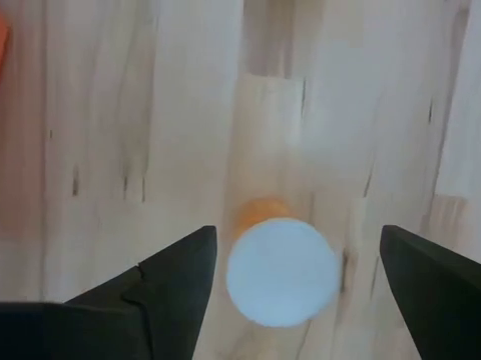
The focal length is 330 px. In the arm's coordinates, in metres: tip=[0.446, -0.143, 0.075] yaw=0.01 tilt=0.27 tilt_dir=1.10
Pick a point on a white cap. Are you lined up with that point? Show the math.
White cap: at (284, 260)
Where the gripper would land: (289, 223)
Offset right in the picture ≈ -0.002 m
Offset up in the picture ≈ -0.015 m
Picture right, in the arm's axes = (cos(yaw), sin(yaw)) = (cos(0.01), sin(0.01)) = (1.000, 0.010)
Picture up, in the arm's axes = (-sin(yaw), cos(yaw)) = (-0.010, 1.000)
Move = offset right · picture right + offset up · picture up = -0.002 · (1.000, 0.010) + (-0.015) · (-0.010, 1.000) = (-0.002, -0.015) m
Goal = tip + move = (0.446, -0.143) + (-0.002, -0.015) = (0.444, -0.158) m
Distance to move = √((-0.002)² + (-0.015)²) = 0.015 m
Lined up (within 0.02 m)? 0.015 < 0.02, so yes
